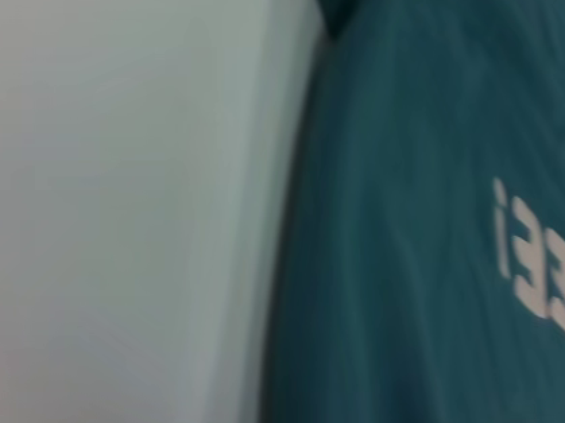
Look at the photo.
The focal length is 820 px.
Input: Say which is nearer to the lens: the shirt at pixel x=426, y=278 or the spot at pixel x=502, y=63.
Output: shirt at pixel x=426, y=278
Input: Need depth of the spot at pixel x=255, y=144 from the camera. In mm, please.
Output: 231
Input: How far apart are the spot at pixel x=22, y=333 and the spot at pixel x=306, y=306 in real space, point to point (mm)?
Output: 80
